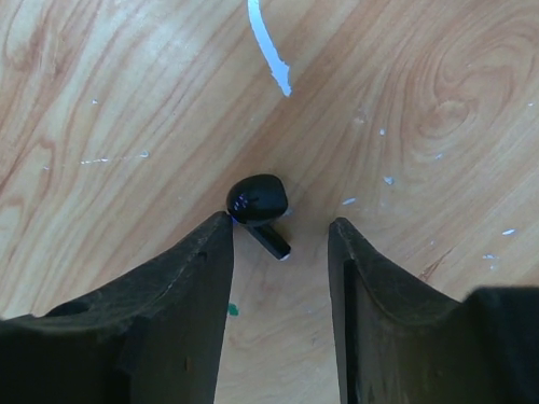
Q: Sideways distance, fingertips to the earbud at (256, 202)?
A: About 0.7 cm to the left, I think.
